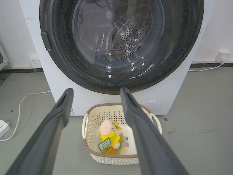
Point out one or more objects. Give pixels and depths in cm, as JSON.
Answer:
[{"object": "perforated steel drum", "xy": [130, 36], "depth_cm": 46.0}]

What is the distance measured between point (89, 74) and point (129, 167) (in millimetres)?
426

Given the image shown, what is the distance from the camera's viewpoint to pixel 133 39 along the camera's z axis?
0.468m

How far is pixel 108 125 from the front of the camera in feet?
1.601

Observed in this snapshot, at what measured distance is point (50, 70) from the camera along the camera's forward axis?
0.461 meters

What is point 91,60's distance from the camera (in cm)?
47.2

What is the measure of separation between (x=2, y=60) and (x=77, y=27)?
3.182 feet

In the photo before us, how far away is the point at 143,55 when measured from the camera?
48.2cm

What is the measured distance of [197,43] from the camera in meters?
0.449

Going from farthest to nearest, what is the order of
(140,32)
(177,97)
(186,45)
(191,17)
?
(177,97) > (140,32) > (186,45) > (191,17)

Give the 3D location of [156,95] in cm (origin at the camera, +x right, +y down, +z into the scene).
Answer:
(18.7, 3.9, 59.9)

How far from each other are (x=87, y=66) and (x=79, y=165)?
0.431 m

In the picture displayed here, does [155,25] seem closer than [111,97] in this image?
Yes

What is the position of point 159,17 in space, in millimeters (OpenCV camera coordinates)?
(141, -231, 399)

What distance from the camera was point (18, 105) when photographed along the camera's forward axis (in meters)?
0.746

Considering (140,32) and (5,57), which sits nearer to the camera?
(140,32)

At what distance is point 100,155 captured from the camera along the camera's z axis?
1.318 feet

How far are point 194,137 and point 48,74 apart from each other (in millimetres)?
767
